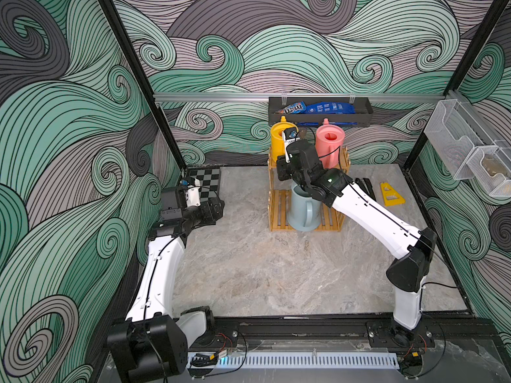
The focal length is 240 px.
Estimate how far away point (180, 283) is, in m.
0.858
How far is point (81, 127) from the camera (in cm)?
65.6
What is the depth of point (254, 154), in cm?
122.3
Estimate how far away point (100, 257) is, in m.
0.718
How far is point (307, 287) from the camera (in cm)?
84.7
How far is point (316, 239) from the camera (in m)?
0.969
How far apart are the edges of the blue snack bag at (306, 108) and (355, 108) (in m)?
0.199
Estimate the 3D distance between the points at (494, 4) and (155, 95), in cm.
121.5
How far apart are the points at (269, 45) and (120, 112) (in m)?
0.569
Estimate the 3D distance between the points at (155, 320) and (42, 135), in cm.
51.1
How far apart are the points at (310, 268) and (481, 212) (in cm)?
62.8
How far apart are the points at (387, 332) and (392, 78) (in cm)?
90.4
